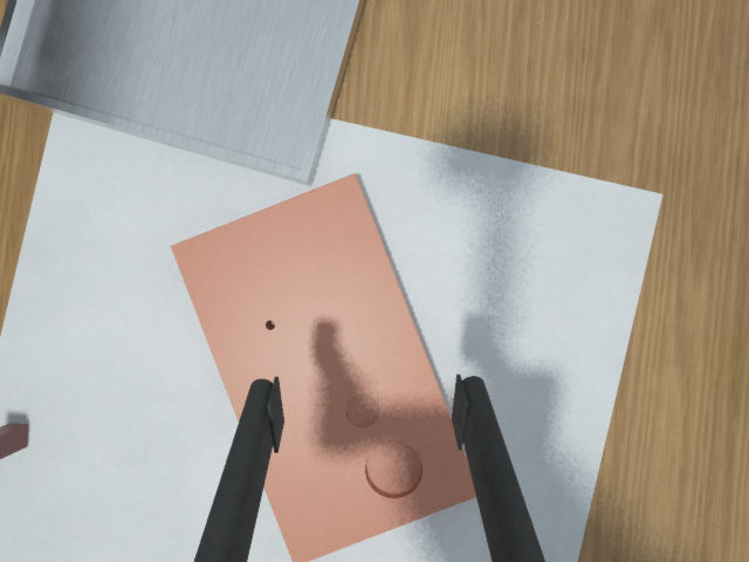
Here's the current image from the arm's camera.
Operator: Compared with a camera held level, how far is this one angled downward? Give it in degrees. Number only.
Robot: 89
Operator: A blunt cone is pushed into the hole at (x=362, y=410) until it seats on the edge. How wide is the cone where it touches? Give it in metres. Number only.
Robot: 0.019
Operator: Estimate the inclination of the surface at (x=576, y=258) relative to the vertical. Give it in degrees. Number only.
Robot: 90
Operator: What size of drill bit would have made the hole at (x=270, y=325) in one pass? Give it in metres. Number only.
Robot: 0.006
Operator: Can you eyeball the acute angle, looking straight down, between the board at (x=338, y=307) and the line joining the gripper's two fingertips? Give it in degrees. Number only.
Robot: 69
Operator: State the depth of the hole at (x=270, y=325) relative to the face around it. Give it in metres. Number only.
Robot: 0.009
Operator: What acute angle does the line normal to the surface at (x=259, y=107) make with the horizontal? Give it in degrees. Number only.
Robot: 90
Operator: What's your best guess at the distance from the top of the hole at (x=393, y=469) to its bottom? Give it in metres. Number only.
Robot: 0.005
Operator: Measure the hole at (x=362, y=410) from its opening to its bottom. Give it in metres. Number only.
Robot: 0.003
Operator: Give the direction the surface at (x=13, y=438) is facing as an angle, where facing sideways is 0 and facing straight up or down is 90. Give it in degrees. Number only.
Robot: 0
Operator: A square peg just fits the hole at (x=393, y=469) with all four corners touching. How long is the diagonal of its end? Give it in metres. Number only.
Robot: 0.032
